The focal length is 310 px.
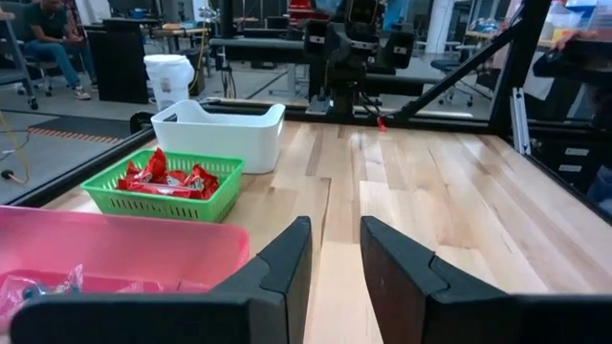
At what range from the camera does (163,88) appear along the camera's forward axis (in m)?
3.858

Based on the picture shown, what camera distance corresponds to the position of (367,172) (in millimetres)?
510

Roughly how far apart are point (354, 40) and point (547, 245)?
1.343 feet

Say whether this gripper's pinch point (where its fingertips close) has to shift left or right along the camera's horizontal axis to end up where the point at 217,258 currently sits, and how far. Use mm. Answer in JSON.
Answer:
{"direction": "left", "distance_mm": 87}

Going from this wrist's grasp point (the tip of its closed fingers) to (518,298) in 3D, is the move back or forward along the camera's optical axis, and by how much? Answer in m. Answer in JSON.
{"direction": "back", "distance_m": 0.073}

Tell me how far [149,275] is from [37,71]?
18.909 ft

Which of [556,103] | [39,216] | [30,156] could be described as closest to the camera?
[39,216]

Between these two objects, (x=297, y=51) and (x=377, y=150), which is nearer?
(x=377, y=150)

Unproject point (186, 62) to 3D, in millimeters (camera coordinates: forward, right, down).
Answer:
(3768, -1488, -1372)

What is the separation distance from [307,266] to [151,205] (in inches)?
11.40

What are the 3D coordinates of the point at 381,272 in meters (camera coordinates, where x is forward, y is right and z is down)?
(0.084, 0.020, 0.027)

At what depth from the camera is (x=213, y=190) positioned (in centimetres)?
38.8

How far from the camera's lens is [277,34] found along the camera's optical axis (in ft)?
3.958

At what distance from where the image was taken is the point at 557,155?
0.708 m

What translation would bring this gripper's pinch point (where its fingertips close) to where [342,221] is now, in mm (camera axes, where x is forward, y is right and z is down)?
(275, 32, 39)

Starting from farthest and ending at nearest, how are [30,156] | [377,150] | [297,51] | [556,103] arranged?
1. [556,103]
2. [30,156]
3. [297,51]
4. [377,150]

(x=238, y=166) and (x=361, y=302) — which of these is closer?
(x=361, y=302)

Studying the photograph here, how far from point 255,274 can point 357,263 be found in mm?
271

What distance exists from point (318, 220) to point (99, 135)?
11.287 ft

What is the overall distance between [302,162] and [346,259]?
0.242m

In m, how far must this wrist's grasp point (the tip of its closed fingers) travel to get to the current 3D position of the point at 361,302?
0.193

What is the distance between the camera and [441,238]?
359 mm

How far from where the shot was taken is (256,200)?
42.3 centimetres

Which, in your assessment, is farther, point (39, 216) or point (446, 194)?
point (446, 194)

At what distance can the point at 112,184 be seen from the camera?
0.366 m

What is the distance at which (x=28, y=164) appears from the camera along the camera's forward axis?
95.37 inches

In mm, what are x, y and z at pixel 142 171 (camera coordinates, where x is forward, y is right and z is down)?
(370, -199, -4)
